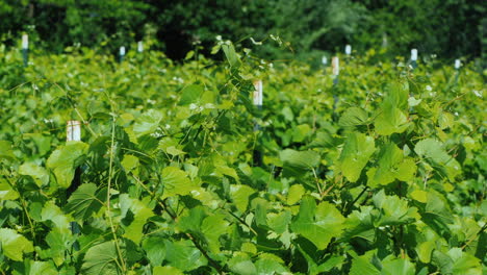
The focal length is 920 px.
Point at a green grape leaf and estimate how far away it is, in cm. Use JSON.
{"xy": [317, 222], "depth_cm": 222.0}
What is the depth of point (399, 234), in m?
2.420
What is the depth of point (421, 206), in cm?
237.1
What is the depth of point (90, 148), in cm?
226.0
